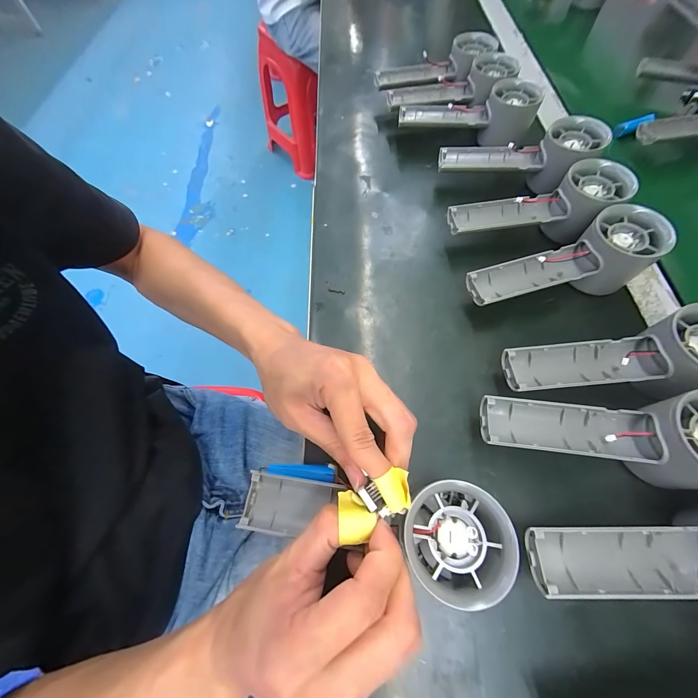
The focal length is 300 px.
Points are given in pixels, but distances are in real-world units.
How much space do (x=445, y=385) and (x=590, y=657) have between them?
0.600 ft

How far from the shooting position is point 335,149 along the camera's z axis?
403 millimetres

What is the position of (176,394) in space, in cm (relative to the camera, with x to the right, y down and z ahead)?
(-23.2, 6.2, 40.6)

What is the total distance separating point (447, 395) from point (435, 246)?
0.552 feet

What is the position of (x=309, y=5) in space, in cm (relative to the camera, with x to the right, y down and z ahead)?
(-11.5, -100.5, 88.1)

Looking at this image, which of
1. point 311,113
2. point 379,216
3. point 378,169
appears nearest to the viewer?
point 379,216

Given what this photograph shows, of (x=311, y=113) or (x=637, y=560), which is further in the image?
(x=311, y=113)

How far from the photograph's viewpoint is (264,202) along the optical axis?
4.369ft

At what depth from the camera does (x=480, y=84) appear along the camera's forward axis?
37.5cm

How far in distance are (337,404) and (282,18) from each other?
1302 millimetres

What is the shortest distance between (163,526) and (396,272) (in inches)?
13.39

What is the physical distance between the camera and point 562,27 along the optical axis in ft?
1.932

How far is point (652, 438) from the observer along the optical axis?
197mm

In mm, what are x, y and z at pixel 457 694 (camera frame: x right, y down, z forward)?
(63, 200, 175)

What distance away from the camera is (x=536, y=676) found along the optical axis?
0.584ft

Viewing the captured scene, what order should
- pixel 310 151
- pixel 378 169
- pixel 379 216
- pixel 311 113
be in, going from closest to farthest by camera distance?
pixel 379 216
pixel 378 169
pixel 311 113
pixel 310 151

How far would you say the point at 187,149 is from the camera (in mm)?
1442

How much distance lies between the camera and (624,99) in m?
0.443

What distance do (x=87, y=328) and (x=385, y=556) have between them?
0.292 metres

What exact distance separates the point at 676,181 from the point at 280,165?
1.386 m

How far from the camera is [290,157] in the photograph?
1.363 meters

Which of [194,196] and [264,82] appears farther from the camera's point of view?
[194,196]

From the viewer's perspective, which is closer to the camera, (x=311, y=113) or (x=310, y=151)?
(x=311, y=113)
